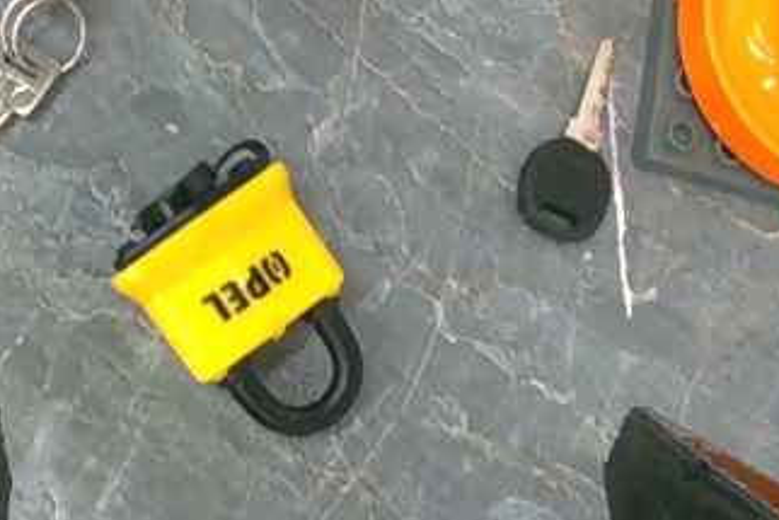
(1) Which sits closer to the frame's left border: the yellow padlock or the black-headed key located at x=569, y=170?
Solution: the yellow padlock
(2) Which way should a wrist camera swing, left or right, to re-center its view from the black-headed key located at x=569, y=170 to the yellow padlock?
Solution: left
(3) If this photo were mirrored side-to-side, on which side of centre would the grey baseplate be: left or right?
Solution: left
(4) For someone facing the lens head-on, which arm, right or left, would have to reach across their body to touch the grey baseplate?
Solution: right
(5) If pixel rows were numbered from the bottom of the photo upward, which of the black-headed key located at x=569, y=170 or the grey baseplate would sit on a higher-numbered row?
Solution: the grey baseplate
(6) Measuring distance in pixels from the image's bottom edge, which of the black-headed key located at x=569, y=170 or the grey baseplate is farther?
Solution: the grey baseplate
